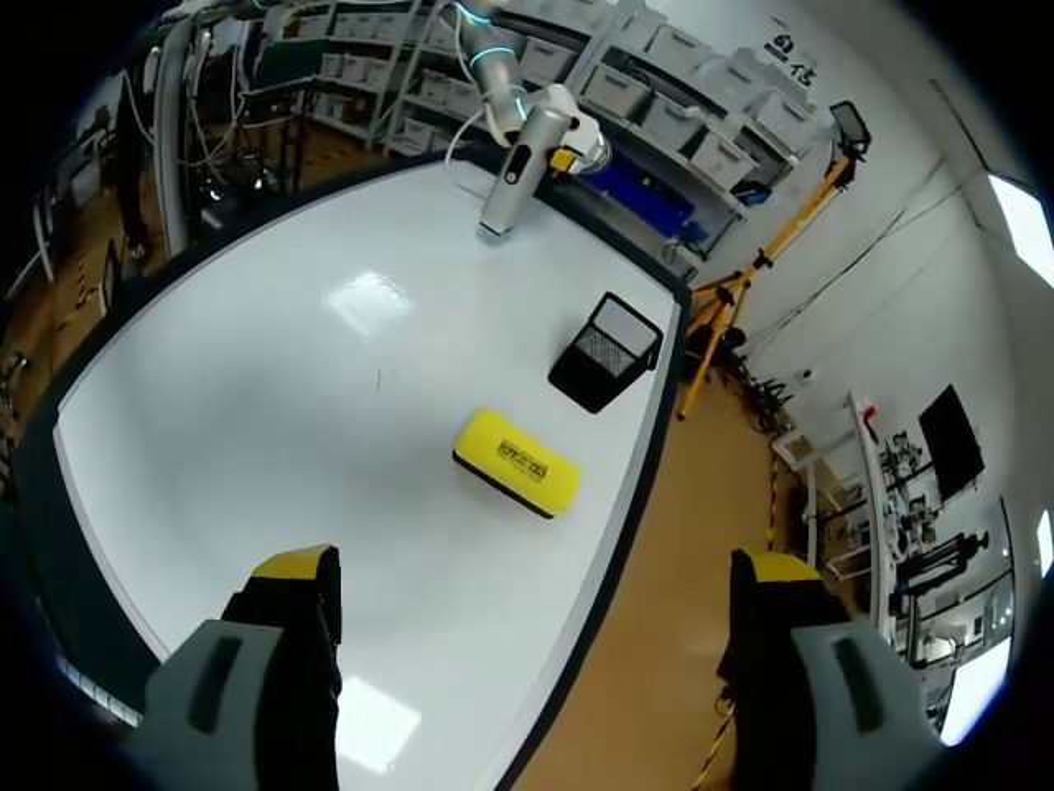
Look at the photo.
Before I do anything, I need to know how wide the yellow eraser is. Use a full sentence.
The yellow eraser has a width of 2.1 in.
Before I go further, how long is the yellow eraser? Use a full sentence.
The longest side of the yellow eraser is approximately 4.5 in.
